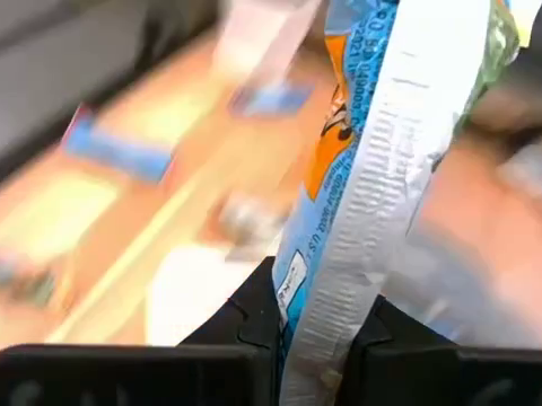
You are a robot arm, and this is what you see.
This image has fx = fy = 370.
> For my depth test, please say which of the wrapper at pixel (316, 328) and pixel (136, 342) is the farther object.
Pixel (136, 342) is further.
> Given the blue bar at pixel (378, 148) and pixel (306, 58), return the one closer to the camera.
It's the blue bar at pixel (378, 148).
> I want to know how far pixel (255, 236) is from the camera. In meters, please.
0.402 m from the camera.
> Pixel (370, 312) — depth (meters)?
I'd say 0.070 m.
